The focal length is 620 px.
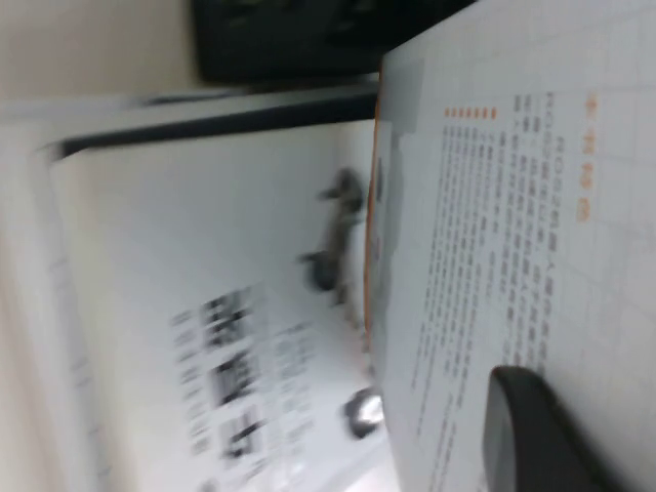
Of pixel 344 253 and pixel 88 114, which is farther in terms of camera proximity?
pixel 344 253

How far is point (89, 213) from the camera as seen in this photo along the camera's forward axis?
0.782ft

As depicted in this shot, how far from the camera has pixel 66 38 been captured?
28.1cm

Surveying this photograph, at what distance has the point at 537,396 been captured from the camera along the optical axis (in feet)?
0.319

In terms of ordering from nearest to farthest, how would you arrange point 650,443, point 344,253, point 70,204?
1. point 650,443
2. point 70,204
3. point 344,253

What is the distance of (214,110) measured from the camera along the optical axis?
27.4 centimetres

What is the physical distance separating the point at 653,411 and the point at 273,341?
9.21 inches

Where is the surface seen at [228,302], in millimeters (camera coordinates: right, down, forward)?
(-43, 22, 280)

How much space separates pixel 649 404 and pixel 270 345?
232 millimetres

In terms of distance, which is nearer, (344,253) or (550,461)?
(550,461)

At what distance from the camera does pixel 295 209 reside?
0.305 meters

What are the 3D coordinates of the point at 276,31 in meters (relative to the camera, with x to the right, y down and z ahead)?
(-0.023, -0.106, 0.295)

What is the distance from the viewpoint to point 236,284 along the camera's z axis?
284 millimetres

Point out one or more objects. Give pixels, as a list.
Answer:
- orange-trimmed book (511,226)
- black book stand (308,41)

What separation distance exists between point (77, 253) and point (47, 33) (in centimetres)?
10.9

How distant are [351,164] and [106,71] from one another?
0.129 metres

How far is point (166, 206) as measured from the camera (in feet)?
0.849

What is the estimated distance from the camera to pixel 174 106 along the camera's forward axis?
260mm
